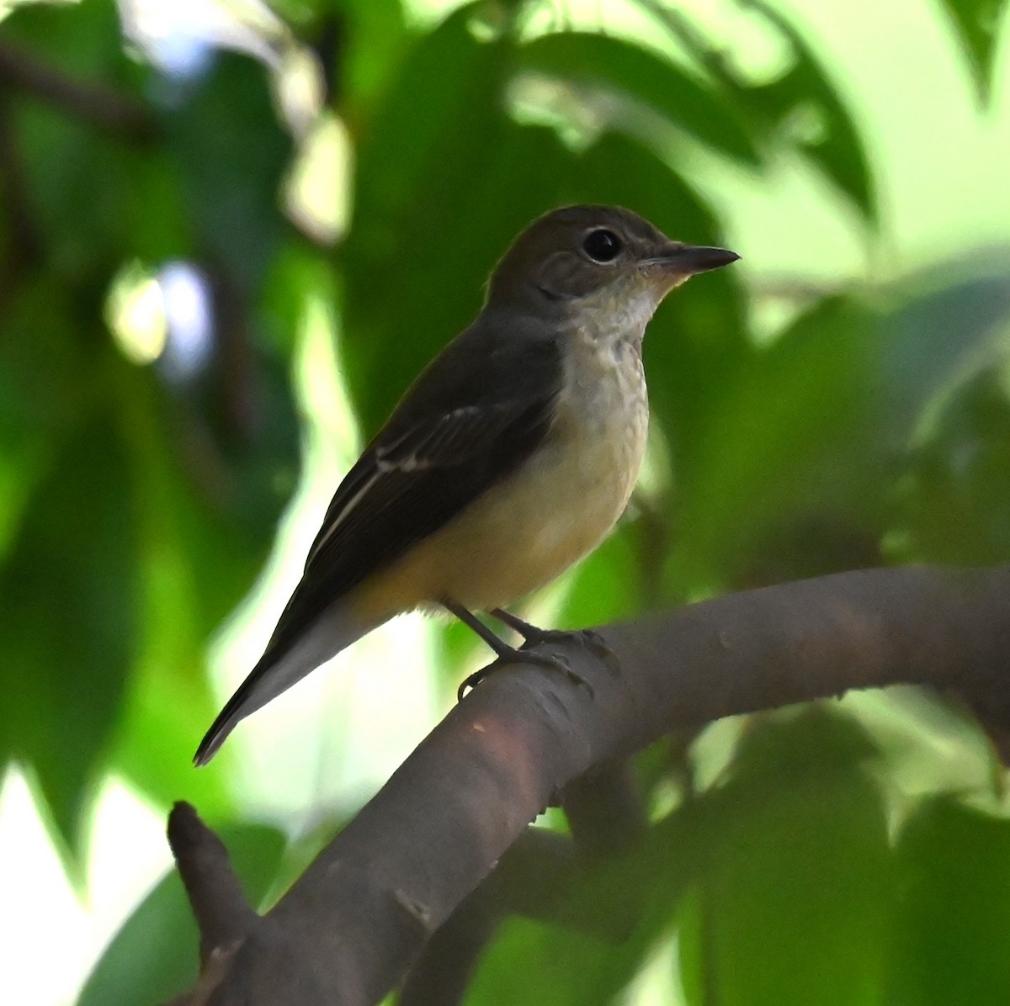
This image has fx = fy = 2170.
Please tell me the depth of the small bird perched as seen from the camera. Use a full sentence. The estimated depth of the small bird perched from the camera is 335 mm.
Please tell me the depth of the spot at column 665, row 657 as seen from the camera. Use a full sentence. The estimated depth of the spot at column 665, row 657 from the camera is 262 mm.
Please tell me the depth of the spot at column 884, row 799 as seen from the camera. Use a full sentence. The estimated depth of the spot at column 884, row 799 from the camera is 180 mm.
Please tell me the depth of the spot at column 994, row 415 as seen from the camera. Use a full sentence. The estimated depth of the spot at column 994, row 415 from the camera is 165 mm.
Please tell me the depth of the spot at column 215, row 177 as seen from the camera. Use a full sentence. The estimated depth of the spot at column 215, row 177 from the camera is 303 mm.
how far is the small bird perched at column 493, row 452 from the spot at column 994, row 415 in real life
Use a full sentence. Taking depth into account, the spot at column 994, row 415 and the small bird perched at column 493, row 452 are 174 mm apart.
